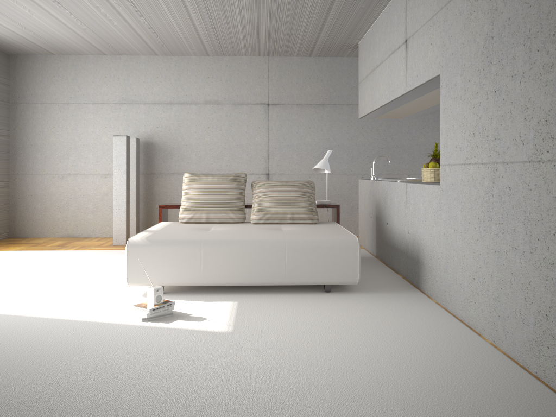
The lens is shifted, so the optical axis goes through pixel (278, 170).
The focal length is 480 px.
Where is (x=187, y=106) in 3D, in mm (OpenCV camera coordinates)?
(-1570, -1111, 8336)

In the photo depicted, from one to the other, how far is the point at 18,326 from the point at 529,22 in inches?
156

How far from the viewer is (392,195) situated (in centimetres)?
557

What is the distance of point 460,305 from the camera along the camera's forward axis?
3.67m

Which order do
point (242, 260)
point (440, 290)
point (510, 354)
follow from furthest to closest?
point (242, 260) → point (440, 290) → point (510, 354)

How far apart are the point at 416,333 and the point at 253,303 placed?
140 centimetres

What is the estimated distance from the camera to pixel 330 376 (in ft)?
8.71

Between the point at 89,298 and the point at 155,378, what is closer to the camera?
the point at 155,378

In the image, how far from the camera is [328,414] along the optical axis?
2232 millimetres

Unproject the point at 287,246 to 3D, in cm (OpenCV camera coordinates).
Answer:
(9, 70, 439)

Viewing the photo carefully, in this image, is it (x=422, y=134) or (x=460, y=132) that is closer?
(x=460, y=132)

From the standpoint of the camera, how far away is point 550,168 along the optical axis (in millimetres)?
2519

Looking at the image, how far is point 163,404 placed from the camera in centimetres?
232

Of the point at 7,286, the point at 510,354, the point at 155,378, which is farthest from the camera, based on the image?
the point at 7,286

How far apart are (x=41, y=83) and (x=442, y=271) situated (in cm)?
728

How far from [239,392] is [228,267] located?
1944 mm

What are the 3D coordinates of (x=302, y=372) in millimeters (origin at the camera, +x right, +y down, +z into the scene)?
(139, 1138, 2696)

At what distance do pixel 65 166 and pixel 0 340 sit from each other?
5.48 metres

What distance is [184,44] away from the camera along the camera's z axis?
7.58 metres

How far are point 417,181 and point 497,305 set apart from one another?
109 inches

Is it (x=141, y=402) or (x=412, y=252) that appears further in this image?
(x=412, y=252)

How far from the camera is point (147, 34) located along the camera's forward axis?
7035mm

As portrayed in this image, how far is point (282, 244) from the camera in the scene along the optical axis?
4.40 meters
